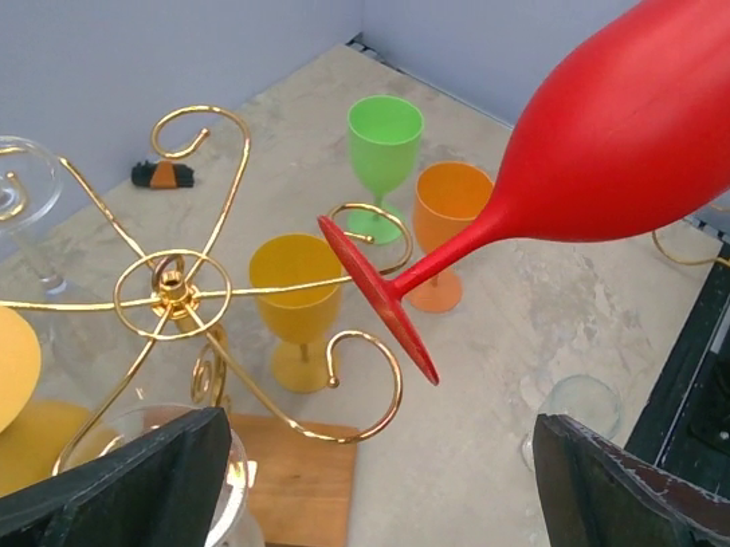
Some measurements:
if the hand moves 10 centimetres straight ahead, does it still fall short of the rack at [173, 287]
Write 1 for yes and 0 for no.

1

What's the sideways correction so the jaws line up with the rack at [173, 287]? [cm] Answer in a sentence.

The left-right offset of the rack at [173, 287] with respect to the end effector is 10.8 centimetres left.

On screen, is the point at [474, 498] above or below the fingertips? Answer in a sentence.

In the photo, the point at [474, 498] is below the fingertips.

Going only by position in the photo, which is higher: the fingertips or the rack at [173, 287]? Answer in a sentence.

In the photo, the rack at [173, 287] appears higher than the fingertips.

